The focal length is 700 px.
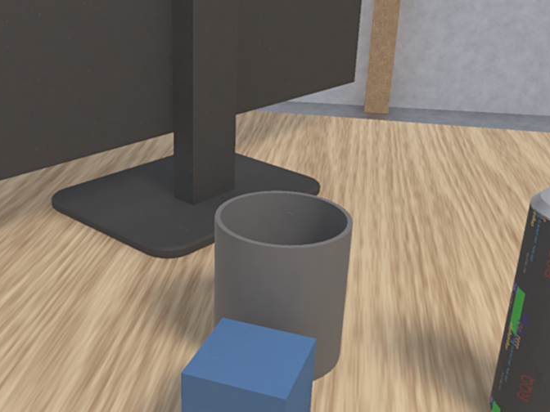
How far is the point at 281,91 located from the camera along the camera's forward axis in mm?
732

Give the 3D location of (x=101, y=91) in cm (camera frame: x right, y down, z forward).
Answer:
(-13.6, -9.0, 55.1)

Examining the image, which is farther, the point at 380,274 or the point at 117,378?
the point at 380,274

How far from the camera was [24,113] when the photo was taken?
0.503 m

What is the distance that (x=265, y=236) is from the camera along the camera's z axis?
0.465 m

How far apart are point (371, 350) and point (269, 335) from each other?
0.360ft

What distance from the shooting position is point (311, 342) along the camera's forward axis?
368 mm

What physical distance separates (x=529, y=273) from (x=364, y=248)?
0.792ft

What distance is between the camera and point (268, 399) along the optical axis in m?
0.328

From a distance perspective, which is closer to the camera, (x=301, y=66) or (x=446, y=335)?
(x=446, y=335)

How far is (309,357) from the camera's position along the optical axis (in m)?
0.363

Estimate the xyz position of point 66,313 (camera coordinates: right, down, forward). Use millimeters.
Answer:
(-142, 74, 479)

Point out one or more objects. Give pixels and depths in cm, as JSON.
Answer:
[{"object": "monitor", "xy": [109, 94], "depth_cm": 55.8}, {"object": "mug", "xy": [284, 272], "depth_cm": 38.8}]

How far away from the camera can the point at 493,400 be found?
39.8 cm

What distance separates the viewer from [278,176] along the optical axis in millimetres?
710

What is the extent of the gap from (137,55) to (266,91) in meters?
0.176

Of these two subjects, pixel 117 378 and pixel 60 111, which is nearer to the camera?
pixel 117 378

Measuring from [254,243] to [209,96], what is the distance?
25.7cm
